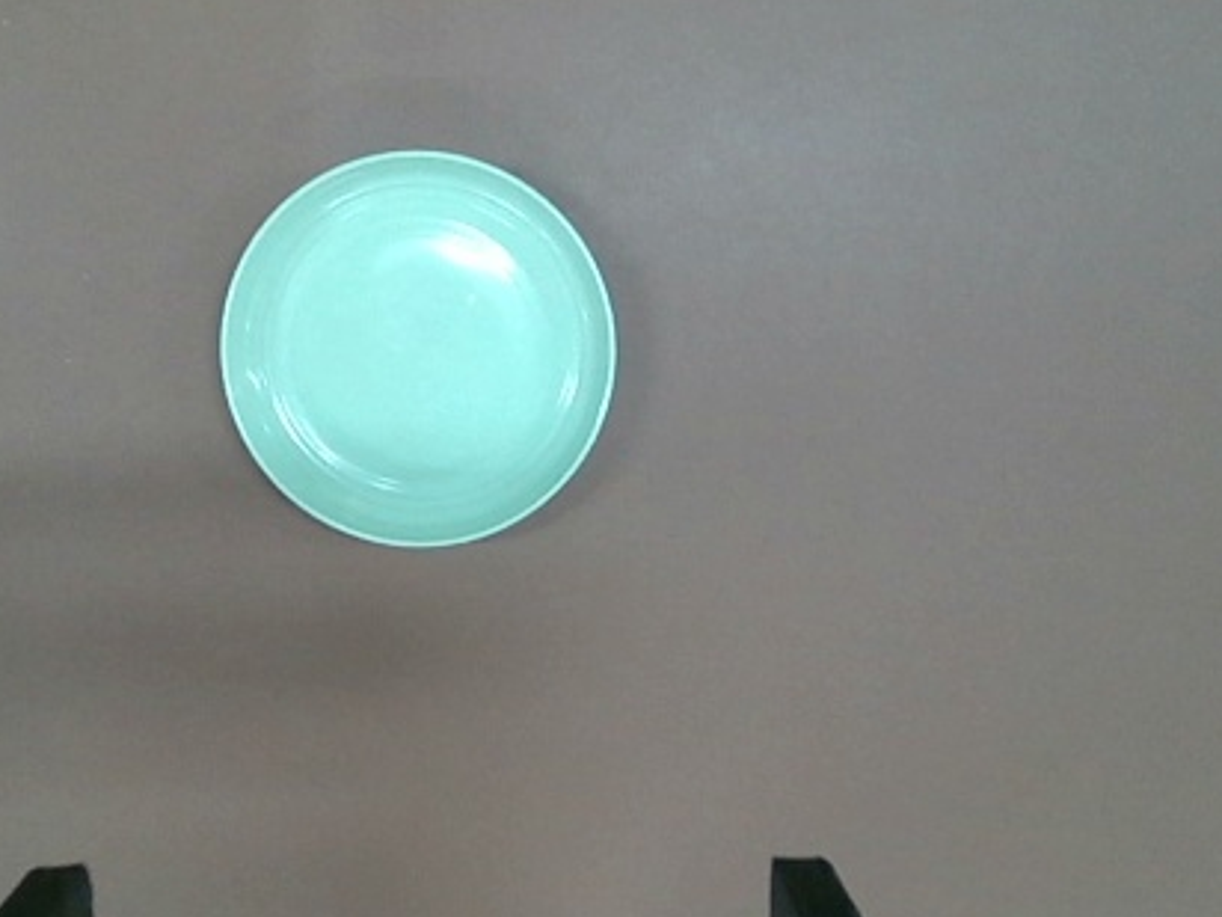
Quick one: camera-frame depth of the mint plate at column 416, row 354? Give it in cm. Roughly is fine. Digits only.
60
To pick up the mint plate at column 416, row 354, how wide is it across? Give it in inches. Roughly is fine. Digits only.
8
